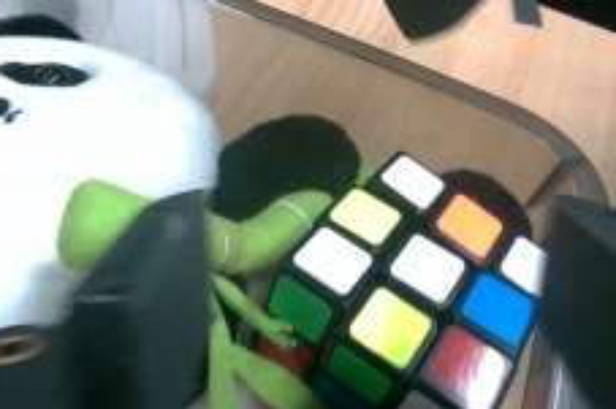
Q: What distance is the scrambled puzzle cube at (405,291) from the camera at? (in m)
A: 0.131 metres
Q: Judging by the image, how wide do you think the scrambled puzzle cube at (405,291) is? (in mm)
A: 54 millimetres
